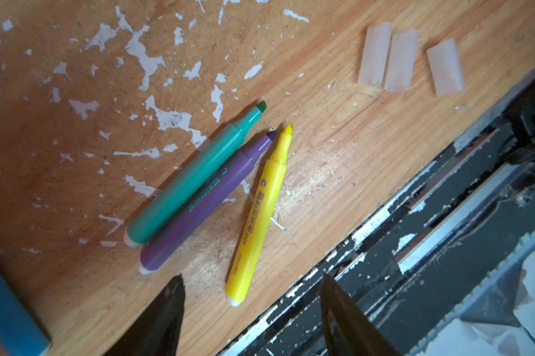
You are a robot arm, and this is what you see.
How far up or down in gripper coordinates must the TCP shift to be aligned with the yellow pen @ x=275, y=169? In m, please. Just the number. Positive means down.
-0.025
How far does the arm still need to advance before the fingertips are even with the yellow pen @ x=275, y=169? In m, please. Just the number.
0.063
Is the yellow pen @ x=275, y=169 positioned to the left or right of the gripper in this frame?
right
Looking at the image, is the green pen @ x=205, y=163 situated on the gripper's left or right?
left
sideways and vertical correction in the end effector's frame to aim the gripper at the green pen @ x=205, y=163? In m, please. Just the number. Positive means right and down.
(-0.026, -0.031)
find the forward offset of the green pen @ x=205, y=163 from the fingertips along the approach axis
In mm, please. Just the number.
60
